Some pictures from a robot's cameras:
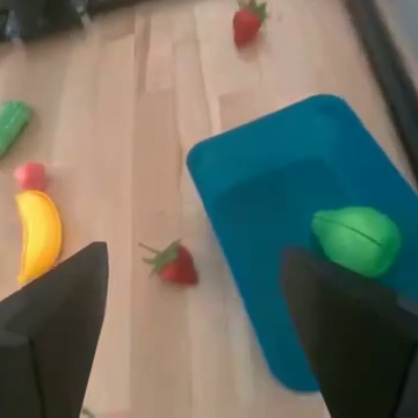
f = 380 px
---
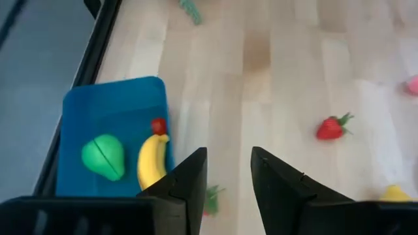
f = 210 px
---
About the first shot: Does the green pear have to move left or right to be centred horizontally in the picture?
Left.
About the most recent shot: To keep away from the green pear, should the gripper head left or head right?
Right.
